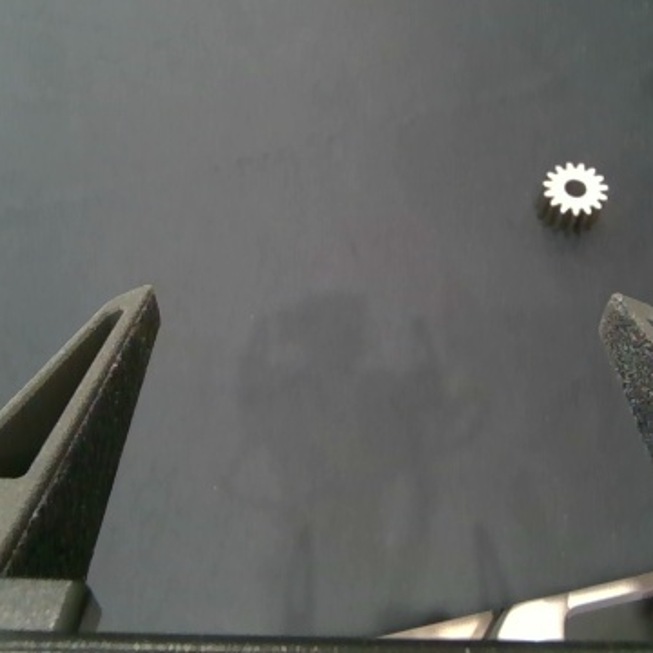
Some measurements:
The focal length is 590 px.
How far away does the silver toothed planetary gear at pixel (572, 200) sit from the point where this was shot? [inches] 15.7 inches.
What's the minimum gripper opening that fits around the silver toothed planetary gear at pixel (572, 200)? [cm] 4.3 centimetres.
